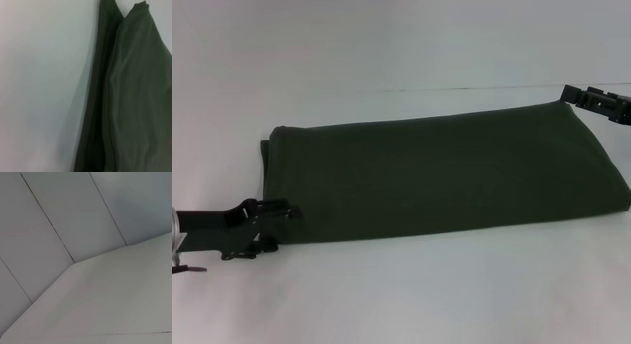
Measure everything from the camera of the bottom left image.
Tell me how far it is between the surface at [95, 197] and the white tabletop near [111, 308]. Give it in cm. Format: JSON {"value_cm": 60.3}
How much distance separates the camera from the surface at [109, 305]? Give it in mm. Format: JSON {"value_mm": 644}
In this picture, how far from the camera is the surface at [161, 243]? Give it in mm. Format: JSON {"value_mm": 871}
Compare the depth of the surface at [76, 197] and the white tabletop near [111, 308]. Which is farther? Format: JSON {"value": "surface at [76, 197]"}
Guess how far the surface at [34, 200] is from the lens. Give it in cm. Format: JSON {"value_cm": 123.2}
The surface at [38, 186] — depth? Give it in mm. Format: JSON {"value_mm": 1186}
